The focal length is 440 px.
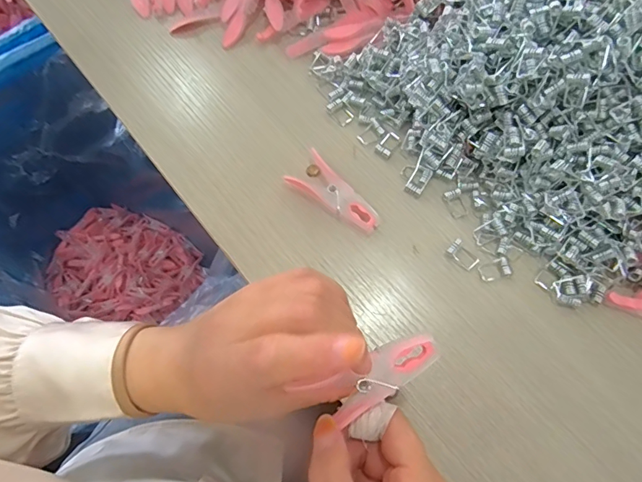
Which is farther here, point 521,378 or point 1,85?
point 1,85

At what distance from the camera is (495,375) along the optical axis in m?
0.298

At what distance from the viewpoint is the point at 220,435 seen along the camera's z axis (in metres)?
0.447

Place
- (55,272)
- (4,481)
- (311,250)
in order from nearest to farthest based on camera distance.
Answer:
1. (4,481)
2. (311,250)
3. (55,272)

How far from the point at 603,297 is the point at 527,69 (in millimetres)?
170

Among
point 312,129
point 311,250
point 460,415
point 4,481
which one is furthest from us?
point 312,129

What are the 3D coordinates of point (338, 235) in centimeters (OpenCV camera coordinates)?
(1.3, -0.4, 33.0)

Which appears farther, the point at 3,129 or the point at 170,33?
the point at 3,129

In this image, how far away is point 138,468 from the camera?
0.419m

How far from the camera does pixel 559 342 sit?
0.305 metres

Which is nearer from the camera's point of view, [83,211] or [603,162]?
[603,162]

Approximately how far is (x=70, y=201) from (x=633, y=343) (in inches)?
43.24

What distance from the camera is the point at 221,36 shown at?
409 mm

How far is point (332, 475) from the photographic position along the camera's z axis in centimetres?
19.8

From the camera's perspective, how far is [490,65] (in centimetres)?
32.8

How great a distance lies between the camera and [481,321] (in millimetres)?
310

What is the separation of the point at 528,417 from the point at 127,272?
0.923 meters

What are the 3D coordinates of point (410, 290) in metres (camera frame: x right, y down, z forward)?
(0.066, 0.036, 0.320)

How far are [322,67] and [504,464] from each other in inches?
13.22

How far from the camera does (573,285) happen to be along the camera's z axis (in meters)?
0.311

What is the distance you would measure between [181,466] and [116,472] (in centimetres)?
5.9

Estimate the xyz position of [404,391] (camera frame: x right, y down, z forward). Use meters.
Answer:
(0.056, 0.100, 0.292)
